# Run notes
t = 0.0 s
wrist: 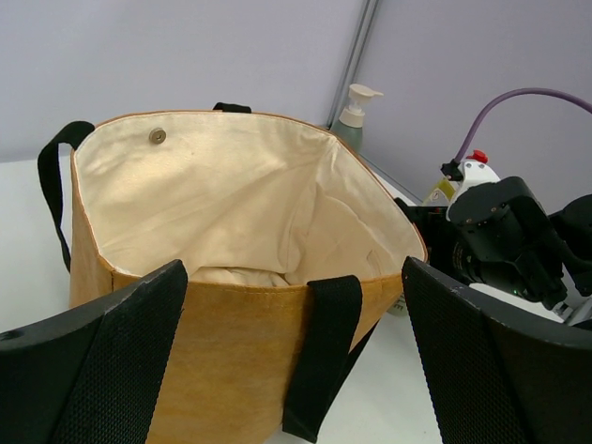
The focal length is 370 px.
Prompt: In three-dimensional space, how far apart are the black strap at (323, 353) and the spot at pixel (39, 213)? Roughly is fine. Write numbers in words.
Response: Fifty centimetres

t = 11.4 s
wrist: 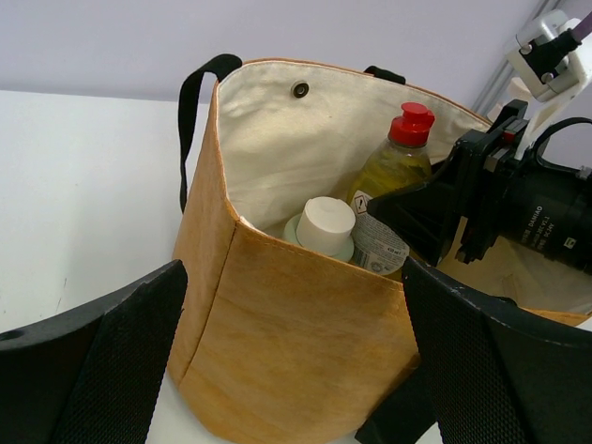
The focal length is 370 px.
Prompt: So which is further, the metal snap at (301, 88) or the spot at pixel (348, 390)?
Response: The metal snap at (301, 88)

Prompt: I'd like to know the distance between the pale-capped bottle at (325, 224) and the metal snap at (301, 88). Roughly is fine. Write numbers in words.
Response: Eleven centimetres

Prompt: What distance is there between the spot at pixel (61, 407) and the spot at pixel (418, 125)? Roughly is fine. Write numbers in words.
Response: Twenty-seven centimetres

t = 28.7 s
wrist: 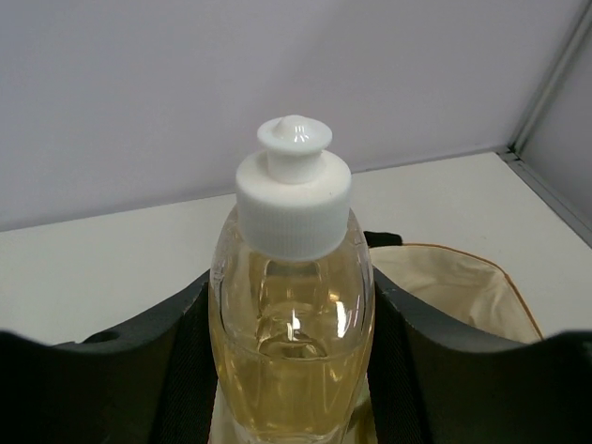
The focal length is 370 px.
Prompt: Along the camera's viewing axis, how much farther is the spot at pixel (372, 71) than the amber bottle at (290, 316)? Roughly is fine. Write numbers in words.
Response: Fifty-six centimetres

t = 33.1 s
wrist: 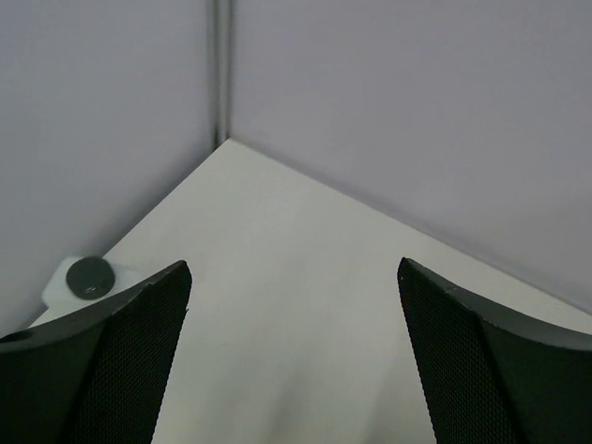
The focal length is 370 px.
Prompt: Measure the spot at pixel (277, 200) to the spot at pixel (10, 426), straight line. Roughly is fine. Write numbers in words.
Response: Fifty-six centimetres

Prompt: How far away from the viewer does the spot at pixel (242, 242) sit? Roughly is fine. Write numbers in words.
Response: Fifty-five centimetres

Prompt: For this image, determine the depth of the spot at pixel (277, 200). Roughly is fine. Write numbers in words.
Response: Sixty-one centimetres

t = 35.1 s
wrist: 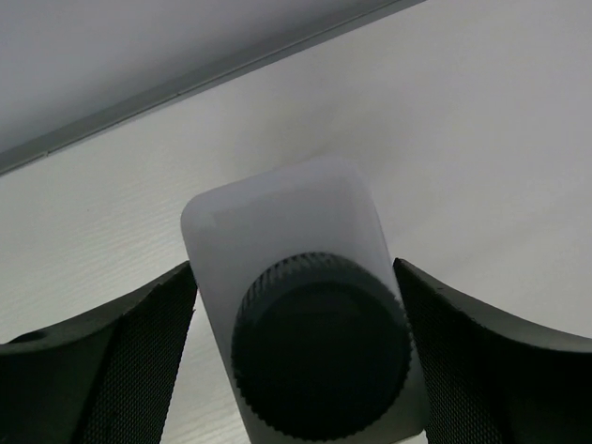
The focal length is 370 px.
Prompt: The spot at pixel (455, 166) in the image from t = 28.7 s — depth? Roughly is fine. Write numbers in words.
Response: Eighty-two centimetres

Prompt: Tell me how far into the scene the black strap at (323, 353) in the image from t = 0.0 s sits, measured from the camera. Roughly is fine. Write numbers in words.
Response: Twenty-three centimetres

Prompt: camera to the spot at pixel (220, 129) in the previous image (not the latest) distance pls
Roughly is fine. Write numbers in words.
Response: Sixty-eight centimetres

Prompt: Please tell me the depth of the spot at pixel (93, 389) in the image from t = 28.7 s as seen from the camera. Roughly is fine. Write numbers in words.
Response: Five centimetres

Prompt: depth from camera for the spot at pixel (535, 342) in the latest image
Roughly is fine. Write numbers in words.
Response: Seven centimetres

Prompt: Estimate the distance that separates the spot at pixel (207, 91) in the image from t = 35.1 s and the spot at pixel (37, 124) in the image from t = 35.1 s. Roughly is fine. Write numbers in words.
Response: Eleven centimetres

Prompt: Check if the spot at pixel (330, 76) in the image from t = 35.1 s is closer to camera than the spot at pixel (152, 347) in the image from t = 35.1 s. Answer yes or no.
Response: No

